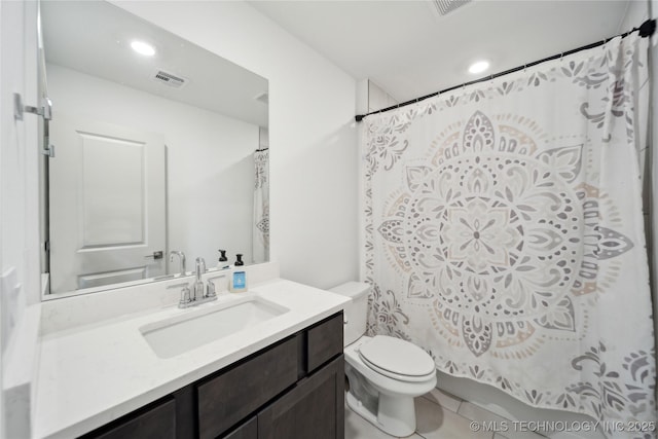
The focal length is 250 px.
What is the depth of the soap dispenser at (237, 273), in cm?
124.3
